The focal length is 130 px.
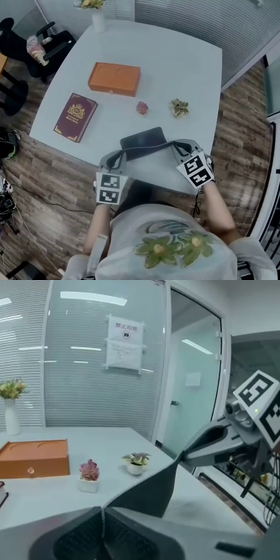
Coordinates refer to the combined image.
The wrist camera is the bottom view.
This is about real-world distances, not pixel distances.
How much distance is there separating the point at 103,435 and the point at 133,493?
670mm

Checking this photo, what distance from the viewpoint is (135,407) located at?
1268 mm

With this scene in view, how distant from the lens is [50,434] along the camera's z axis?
639mm

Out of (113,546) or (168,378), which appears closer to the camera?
(113,546)

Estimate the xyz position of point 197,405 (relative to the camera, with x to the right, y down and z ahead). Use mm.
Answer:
(901, -238, 2056)

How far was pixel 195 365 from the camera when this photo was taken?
2.096 m

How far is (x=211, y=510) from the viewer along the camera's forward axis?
11.82 inches

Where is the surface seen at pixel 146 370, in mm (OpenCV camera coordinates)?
(75, -474, 1241)

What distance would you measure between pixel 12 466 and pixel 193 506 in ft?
1.773

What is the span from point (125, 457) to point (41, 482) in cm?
28.0

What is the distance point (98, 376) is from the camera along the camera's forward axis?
105.5cm

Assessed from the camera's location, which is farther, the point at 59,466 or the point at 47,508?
the point at 59,466

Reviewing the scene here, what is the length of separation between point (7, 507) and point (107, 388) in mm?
1084

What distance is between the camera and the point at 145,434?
54.43 inches

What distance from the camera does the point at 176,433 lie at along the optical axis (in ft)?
7.937

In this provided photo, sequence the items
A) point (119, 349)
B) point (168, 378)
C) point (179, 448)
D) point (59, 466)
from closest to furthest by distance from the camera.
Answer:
point (59, 466)
point (119, 349)
point (179, 448)
point (168, 378)

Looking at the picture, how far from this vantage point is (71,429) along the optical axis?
79.9 cm

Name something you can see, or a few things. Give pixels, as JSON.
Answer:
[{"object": "mat", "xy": [152, 490]}]
